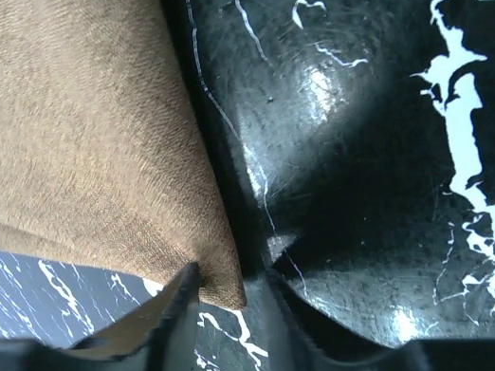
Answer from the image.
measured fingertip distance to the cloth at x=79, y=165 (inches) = 3.2
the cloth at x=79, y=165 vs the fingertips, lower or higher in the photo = higher
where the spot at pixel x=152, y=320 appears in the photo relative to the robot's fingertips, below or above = below
